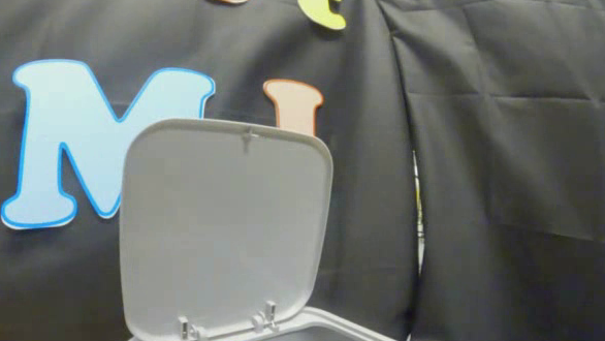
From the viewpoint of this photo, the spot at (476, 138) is 86.0 cm away.
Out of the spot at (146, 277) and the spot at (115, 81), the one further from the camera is the spot at (115, 81).
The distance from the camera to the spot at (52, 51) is 43.3 cm.
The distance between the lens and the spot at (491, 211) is 79.0 cm.
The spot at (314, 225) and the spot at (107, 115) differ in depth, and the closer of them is the spot at (314, 225).
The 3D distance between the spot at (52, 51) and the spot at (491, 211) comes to 106.5 cm.
